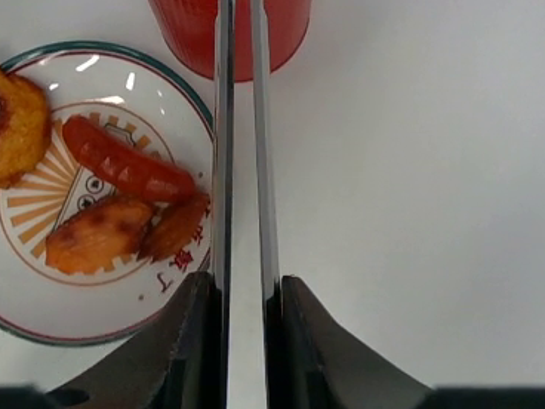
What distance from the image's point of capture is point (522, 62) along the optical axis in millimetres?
404

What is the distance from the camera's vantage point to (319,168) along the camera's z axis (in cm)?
39.5

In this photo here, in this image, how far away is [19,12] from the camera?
0.405 meters

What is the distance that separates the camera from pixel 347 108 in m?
0.399

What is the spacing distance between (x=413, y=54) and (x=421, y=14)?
29mm

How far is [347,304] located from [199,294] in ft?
0.888

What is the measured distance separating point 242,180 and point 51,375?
0.183 meters

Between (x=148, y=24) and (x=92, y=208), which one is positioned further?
(x=148, y=24)

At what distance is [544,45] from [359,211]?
173 mm

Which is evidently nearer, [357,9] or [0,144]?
[0,144]

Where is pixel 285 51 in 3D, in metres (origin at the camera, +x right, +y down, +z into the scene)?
(0.008, -0.101, 0.384)

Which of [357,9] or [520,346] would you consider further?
[357,9]

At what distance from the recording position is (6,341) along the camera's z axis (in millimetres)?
381

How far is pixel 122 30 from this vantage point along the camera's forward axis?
0.404 m

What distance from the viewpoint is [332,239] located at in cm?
38.9

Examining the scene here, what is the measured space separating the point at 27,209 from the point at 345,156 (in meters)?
0.218

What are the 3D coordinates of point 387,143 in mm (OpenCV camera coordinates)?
(77, -42, 397)

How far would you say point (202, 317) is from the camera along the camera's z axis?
0.114m

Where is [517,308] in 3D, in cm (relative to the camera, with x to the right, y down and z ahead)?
(16.1, 6.9, 38.5)

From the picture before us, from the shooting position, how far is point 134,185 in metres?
0.366

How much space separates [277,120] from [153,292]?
14.2cm
